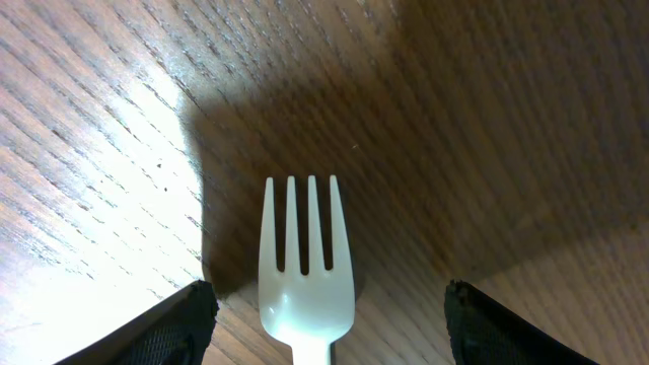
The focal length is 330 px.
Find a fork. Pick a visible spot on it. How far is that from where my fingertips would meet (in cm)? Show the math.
Where the fingertips would meet: pixel (324, 299), depth ~ 9.5 cm
Fork: pixel (307, 304), depth ~ 8.9 cm
Ahead = object depth - fingertip depth = 8.9 - 9.5 = -0.6 cm
Right of the fingertips ~ -0.4 cm
Down from the fingertips ~ -0.1 cm
Straight-line distance = sqrt(ahead**2 + right**2 + down**2) = sqrt((-0.6)**2 + (-0.4)**2 + (-0.1)**2) = 0.7 cm
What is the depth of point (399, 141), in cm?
7.9
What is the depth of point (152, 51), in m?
0.068
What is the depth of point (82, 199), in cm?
8.4
